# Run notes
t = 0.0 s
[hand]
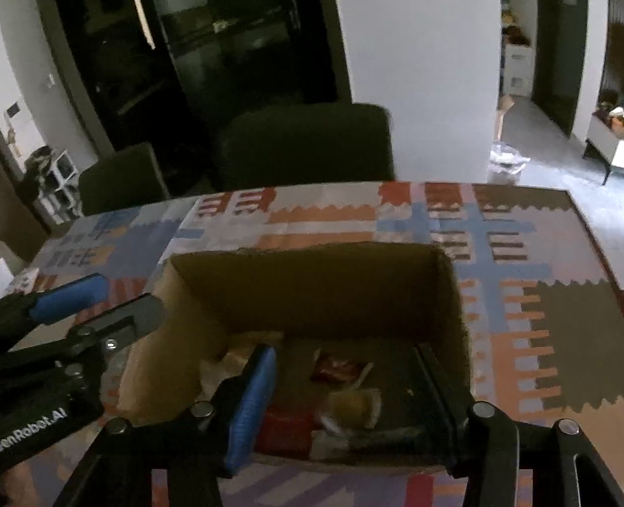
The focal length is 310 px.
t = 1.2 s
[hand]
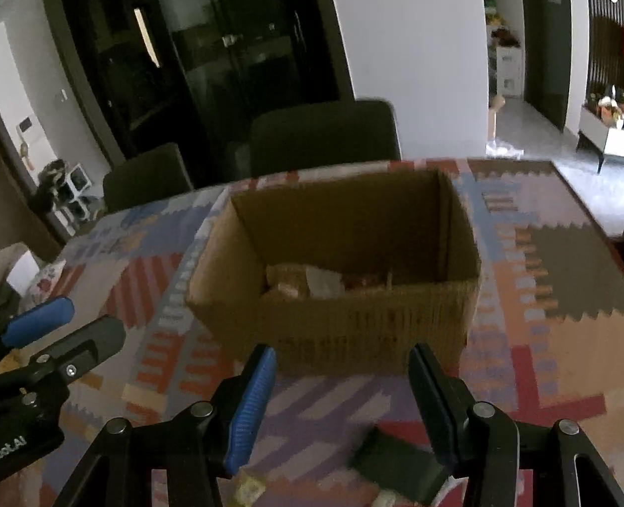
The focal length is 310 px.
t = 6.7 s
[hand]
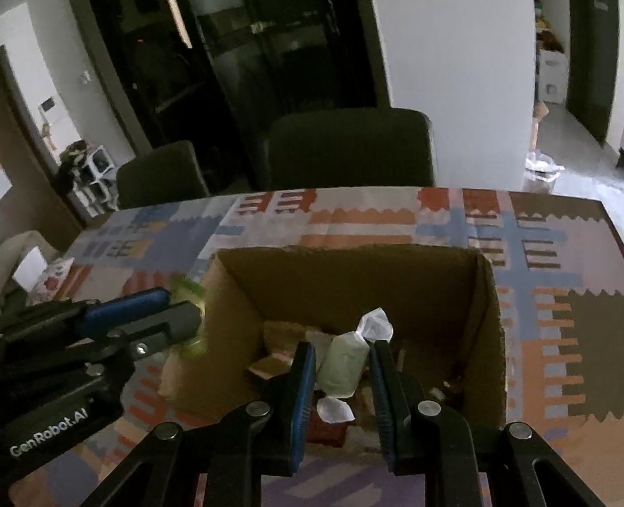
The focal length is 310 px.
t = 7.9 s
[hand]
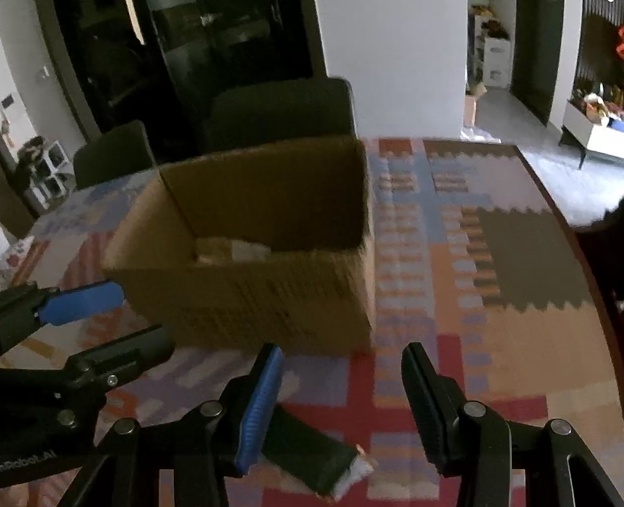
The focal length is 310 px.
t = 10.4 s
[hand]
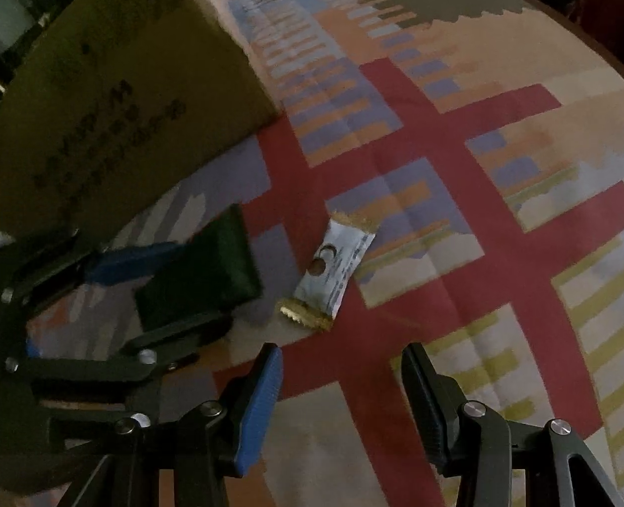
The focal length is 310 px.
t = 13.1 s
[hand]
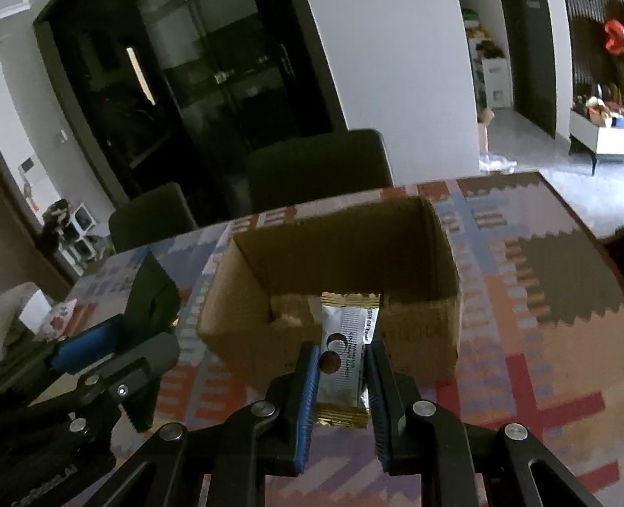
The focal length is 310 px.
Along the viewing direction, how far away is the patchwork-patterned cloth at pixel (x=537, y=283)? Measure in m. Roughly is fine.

About 0.33 meters

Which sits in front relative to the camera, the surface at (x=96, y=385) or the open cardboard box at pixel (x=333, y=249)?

The surface at (x=96, y=385)

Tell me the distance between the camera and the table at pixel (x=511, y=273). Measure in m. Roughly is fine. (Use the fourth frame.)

About 0.31 meters

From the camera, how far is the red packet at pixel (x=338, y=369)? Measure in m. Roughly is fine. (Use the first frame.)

About 0.28 meters

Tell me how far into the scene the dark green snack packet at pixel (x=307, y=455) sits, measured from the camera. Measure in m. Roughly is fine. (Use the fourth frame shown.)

About 0.22 meters

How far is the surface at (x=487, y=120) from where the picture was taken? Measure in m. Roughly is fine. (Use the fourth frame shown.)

About 2.04 meters

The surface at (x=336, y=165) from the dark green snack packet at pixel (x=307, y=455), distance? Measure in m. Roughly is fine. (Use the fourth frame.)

About 0.27 meters

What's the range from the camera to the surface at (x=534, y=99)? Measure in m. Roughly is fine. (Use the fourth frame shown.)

About 2.08 meters

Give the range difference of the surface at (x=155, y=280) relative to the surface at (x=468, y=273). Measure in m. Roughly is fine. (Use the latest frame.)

About -0.25 meters

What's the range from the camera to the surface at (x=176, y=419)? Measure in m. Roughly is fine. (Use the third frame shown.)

About 0.33 meters

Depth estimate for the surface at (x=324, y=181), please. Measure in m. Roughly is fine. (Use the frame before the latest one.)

About 0.17 meters

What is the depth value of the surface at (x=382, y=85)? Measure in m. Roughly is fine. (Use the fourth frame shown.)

About 1.15 meters

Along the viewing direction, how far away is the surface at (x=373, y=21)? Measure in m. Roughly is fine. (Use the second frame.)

About 0.94 meters

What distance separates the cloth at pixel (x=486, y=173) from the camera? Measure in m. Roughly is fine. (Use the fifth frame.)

About 0.14 meters

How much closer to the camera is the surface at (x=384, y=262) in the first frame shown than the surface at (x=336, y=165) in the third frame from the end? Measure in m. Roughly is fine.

0.07 meters

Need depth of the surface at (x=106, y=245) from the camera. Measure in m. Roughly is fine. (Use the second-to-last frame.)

About 0.22 meters

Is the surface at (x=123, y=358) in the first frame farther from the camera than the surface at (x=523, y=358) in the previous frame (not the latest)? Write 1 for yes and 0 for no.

1

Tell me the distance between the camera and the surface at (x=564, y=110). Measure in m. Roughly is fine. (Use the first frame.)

About 1.78 meters

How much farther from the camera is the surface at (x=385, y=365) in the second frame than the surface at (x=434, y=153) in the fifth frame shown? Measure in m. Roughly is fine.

0.12 meters

